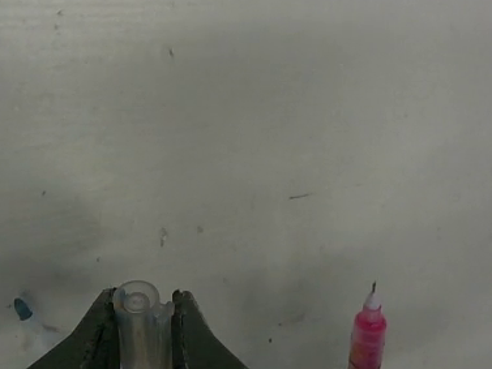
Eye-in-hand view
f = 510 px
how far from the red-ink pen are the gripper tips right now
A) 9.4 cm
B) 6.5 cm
B)
